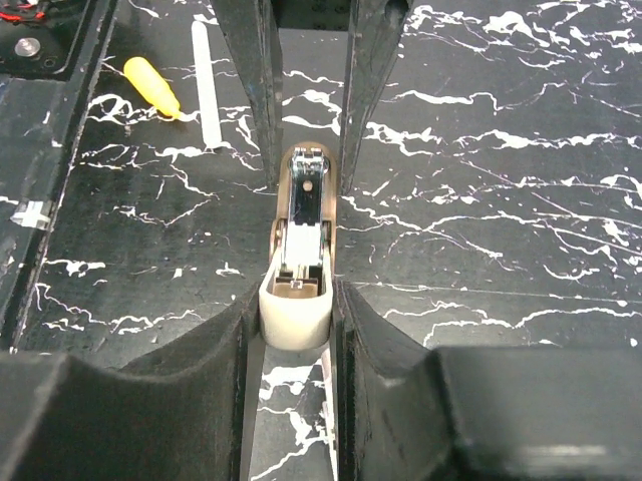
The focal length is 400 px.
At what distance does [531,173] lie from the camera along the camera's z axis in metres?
0.307

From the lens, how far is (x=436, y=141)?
0.314 m

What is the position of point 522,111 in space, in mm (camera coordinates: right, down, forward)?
(167, -110, 325)

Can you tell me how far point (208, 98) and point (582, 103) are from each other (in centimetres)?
31.2

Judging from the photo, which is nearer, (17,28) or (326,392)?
(326,392)

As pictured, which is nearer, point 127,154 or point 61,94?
point 127,154

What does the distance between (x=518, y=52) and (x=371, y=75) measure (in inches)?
10.92

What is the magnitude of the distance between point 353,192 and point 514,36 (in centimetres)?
21.7

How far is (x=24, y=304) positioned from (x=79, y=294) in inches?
1.49

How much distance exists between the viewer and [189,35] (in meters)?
0.344

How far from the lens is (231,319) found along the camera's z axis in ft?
0.331

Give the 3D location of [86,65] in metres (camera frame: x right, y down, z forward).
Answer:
(-0.200, -0.152, 0.332)

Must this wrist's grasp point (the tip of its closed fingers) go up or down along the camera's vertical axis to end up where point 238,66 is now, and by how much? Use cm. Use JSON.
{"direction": "up", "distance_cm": 8.2}

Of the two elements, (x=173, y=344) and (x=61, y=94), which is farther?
(x=61, y=94)

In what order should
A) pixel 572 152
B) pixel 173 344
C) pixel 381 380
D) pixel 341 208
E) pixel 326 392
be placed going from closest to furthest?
pixel 381 380 < pixel 173 344 < pixel 326 392 < pixel 341 208 < pixel 572 152

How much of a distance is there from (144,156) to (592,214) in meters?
0.345

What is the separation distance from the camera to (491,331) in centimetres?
26.7

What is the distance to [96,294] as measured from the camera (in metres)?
0.269

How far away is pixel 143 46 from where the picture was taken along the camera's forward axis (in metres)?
0.339

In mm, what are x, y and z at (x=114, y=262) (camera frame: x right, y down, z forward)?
(-146, 13, 277)

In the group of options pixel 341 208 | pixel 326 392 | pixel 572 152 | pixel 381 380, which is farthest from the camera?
pixel 572 152

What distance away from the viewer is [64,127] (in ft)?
1.030

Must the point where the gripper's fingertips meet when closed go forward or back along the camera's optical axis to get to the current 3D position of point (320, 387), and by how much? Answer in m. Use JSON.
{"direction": "forward", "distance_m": 0.104}

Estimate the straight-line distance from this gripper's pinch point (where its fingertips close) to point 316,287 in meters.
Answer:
0.007

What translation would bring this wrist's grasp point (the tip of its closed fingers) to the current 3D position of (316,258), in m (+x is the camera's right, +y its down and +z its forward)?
(0.006, -0.011, 0.015)

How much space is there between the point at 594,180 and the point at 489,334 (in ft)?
0.507

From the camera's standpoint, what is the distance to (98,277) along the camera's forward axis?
0.895ft
